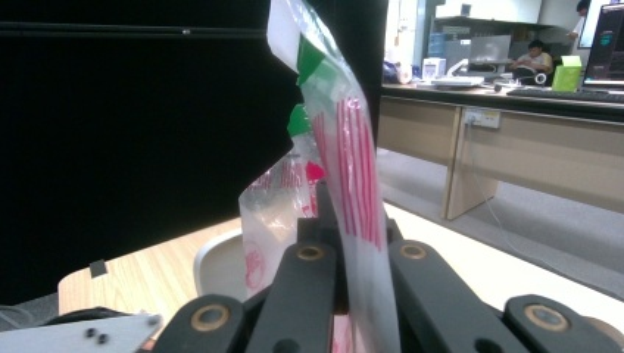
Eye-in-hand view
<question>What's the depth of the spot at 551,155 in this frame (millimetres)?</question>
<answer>1388 mm</answer>
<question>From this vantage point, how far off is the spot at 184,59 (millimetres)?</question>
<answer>1001 mm</answer>
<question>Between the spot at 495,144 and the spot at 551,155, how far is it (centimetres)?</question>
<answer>23.2 cm</answer>
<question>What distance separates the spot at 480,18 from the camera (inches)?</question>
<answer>137.6 in</answer>
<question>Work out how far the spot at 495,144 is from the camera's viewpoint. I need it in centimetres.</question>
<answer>155.2 cm</answer>
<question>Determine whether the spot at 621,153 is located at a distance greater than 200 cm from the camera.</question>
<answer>No</answer>
